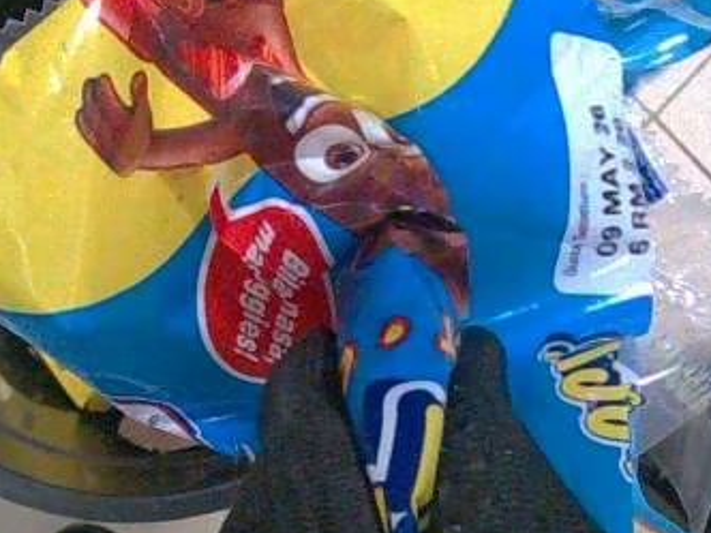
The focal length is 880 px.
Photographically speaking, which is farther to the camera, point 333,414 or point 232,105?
point 232,105

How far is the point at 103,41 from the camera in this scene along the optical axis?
0.10m

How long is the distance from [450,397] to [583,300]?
1.86 inches

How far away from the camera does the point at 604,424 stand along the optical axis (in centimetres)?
11.0

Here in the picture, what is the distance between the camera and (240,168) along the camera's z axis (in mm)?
104

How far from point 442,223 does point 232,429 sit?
44mm

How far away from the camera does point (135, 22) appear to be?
9.8 centimetres

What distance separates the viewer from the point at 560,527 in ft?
0.21

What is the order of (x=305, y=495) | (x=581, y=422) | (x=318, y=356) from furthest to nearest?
(x=581, y=422) > (x=318, y=356) > (x=305, y=495)

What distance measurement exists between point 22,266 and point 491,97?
0.197 feet

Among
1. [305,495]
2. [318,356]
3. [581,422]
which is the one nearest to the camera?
[305,495]

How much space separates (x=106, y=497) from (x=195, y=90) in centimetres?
25.9

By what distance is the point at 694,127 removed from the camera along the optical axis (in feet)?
2.19

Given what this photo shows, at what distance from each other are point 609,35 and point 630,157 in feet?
0.05

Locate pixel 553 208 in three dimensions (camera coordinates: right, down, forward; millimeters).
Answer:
(25, -7, 114)

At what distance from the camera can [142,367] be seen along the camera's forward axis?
11.3 centimetres

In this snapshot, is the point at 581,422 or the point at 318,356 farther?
the point at 581,422

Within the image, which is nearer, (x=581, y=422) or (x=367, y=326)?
(x=367, y=326)

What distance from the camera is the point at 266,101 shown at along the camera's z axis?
0.10 meters

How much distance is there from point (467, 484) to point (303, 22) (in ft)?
0.19

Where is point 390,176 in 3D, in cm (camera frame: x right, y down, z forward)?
(0.4, -1.0, 10.0)

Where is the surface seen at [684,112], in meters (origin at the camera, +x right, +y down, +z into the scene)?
(0.244, -0.114, 0.667)

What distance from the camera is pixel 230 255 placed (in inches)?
4.21
